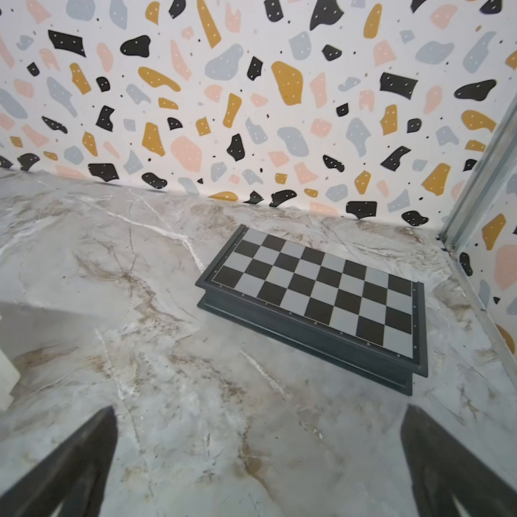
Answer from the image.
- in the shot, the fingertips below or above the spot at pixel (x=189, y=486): above
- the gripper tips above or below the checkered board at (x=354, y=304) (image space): below
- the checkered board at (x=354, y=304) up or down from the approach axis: down
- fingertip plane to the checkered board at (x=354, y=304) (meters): 0.21
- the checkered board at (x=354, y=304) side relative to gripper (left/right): right
